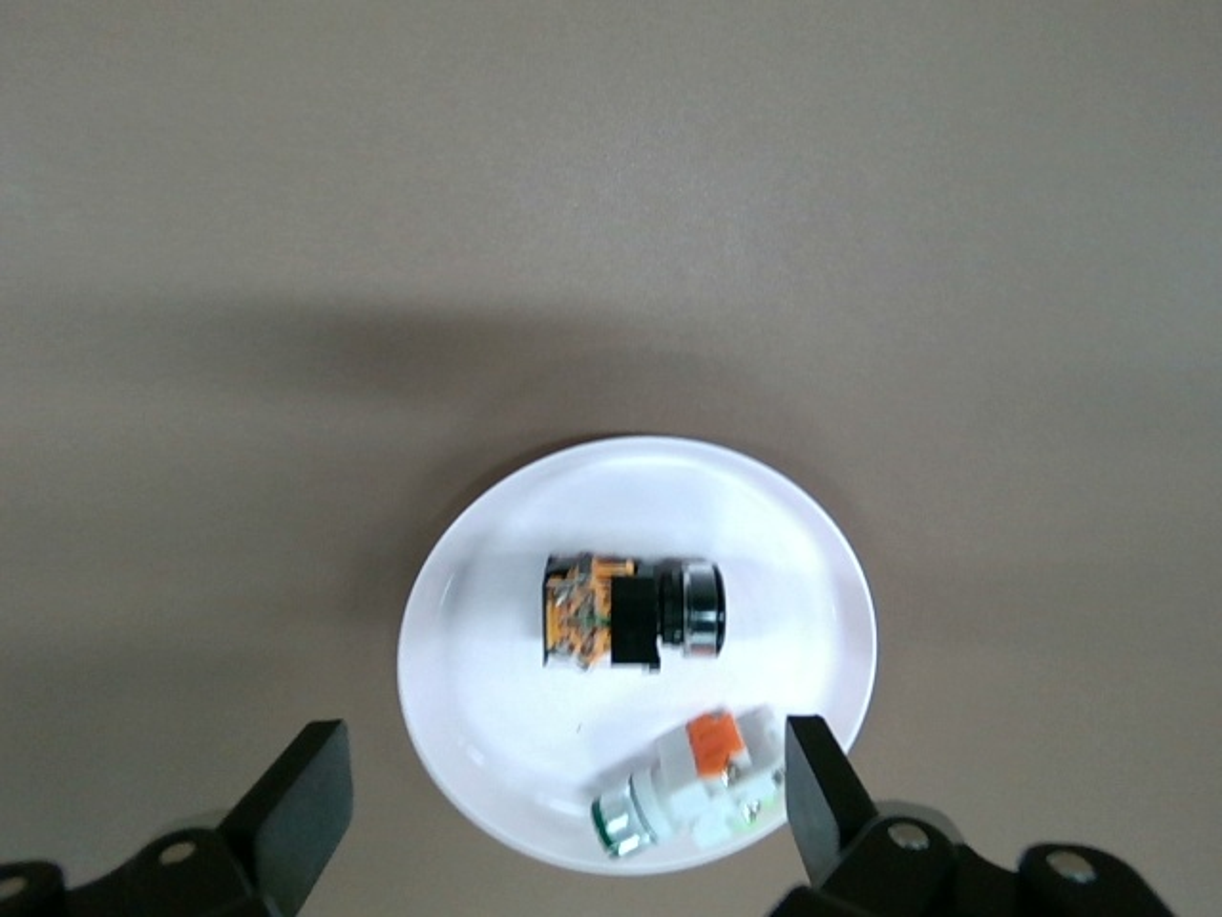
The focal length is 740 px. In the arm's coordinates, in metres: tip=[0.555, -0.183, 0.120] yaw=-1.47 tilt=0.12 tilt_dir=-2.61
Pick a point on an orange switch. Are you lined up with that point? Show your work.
Orange switch: pixel (629, 614)
Going straight down, the gripper lands at: (567, 544)
Offset right in the picture ~ 0.021 m
Offset up in the picture ~ -0.019 m
Picture right, in the arm's axes = (cos(yaw), sin(yaw)) = (cos(-1.47), sin(-1.47)) = (0.101, -0.995)
Picture up, in the arm's axes = (-sin(yaw), cos(yaw)) = (0.995, 0.101)
Move = offset right * picture right + offset up * picture up = 0.021 * (0.101, -0.995) + (-0.019) * (0.995, 0.101) = (-0.017, -0.023) m
Target = tip + move = (0.555, -0.183) + (-0.017, -0.023) = (0.538, -0.206) m
Distance to move = sqrt((-0.017)**2 + (-0.023)**2) = 0.029 m
Lined up (within 0.02 m)? 0.029 >= 0.02, so no
